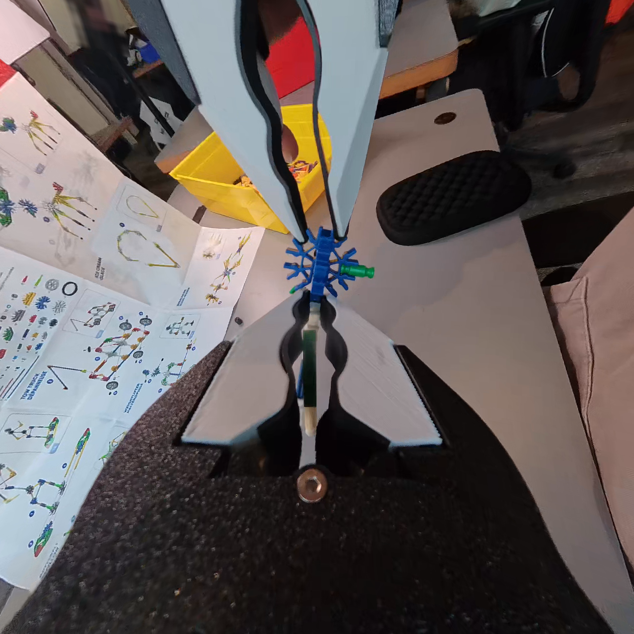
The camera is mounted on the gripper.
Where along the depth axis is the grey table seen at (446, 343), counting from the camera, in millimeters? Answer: ~281mm.
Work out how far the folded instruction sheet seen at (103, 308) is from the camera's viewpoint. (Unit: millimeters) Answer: ~409mm.
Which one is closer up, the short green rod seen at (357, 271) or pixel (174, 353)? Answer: The short green rod seen at (357, 271).
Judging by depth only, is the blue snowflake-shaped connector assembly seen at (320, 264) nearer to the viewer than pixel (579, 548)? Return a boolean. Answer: True
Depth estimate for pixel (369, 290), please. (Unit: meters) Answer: ~0.350m.
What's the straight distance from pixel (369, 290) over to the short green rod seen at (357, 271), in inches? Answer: ~8.7in.
